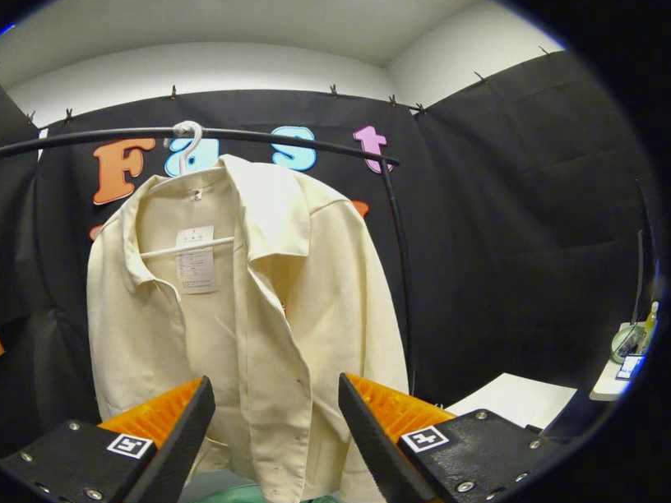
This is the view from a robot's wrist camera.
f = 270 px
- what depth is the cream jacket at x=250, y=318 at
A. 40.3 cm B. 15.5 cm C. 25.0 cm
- C.
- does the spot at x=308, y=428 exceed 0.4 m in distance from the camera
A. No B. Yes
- A.
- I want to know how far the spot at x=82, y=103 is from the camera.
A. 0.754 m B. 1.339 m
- A.
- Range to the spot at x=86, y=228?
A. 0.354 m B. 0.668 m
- B.
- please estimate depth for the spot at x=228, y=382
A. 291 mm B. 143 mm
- A.
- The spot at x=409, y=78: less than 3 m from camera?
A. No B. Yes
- B.
